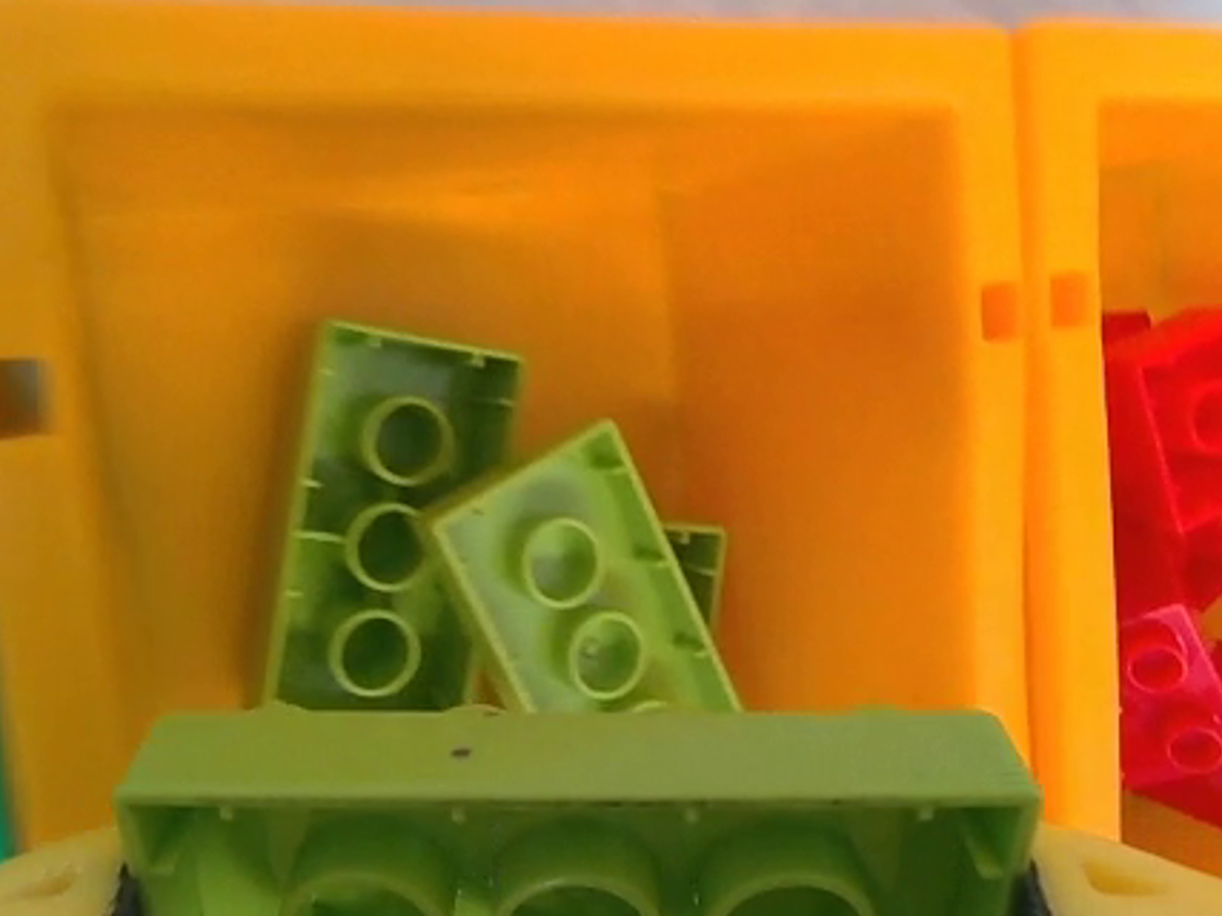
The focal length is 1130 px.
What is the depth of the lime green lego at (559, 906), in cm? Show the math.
Physical span ≈ 6.1 cm
Endpoints: (146, 905), (1005, 909)
Apparent span = √((1005 - 146)² + (909 - 905)²) = 859 px
Depth = focal length × physical span / apparent span = 1130 × 6.1 / 859 = 8.0 cm
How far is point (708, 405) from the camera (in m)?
0.199
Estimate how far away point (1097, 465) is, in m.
0.143
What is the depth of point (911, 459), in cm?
15.0
